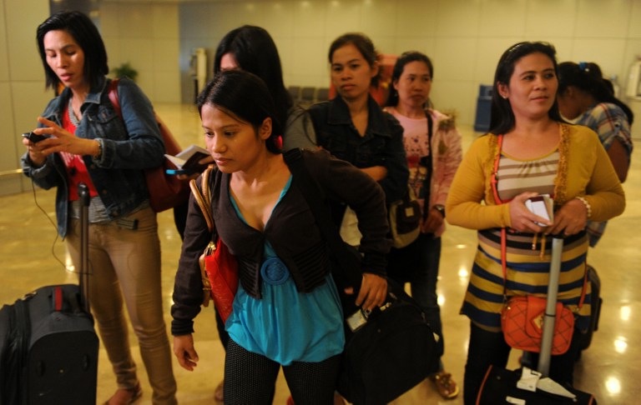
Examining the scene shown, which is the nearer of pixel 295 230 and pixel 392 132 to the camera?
pixel 295 230

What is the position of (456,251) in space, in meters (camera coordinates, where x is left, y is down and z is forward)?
(-1.24, 0.45, 5.05)

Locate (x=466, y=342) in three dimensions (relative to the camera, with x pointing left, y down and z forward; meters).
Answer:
(-0.86, 0.83, 3.26)

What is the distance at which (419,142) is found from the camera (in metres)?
2.65

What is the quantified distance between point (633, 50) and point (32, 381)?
16.0 m

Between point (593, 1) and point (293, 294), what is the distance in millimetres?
15856

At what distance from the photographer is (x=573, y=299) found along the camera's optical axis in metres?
1.99

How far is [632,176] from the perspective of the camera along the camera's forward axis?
8938 millimetres

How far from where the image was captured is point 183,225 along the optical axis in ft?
8.01

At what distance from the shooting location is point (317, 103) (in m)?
2.26

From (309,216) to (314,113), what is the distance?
31.4 inches

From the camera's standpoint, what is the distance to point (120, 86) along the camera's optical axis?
2.17m

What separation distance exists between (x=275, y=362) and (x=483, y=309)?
0.86 m

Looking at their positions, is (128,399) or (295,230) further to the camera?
(128,399)

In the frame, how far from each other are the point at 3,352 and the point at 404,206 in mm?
1615

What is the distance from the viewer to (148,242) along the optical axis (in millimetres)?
2281

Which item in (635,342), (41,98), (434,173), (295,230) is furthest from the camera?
(41,98)

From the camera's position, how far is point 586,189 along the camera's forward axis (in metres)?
1.98

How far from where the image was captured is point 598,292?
9.32 feet

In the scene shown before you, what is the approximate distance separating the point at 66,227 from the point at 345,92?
1.27 m

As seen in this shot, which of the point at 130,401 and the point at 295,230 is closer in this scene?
the point at 295,230

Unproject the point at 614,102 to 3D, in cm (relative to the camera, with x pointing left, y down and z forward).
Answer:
(-156, -53, 292)

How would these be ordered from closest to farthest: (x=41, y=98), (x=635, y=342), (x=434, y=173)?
(x=434, y=173)
(x=635, y=342)
(x=41, y=98)
